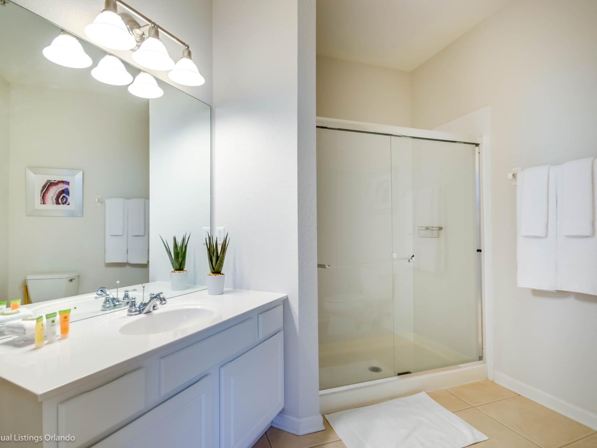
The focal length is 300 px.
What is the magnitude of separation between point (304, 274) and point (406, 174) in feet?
3.60

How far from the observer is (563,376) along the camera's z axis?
1790mm

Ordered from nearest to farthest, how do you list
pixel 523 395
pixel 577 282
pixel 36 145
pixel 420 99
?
pixel 36 145
pixel 577 282
pixel 523 395
pixel 420 99

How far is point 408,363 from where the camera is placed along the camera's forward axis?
6.88 ft

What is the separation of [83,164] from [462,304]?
2591 mm

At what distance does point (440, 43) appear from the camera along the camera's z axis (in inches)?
103

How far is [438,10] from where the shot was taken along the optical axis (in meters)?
2.23

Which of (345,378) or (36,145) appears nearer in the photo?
(36,145)

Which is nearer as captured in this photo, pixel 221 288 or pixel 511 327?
pixel 221 288

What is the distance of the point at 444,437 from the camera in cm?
158

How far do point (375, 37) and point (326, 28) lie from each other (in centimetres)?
44

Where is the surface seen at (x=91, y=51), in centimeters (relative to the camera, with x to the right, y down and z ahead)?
(-91, -76, 130)

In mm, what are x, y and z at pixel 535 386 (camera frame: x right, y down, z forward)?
(1555, 1064, 1938)

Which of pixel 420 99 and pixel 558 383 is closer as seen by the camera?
pixel 558 383

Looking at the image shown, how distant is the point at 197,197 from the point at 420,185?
1.58 metres

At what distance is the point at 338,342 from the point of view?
195 cm

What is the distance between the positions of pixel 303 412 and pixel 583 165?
79.9 inches

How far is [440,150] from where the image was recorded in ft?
7.48

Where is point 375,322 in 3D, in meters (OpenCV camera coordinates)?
(0.53, 0.68, 2.04)

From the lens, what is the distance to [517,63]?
6.69ft

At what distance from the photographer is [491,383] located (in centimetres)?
217

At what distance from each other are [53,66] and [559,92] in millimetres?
2638

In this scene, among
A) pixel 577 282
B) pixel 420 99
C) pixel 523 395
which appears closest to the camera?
pixel 577 282
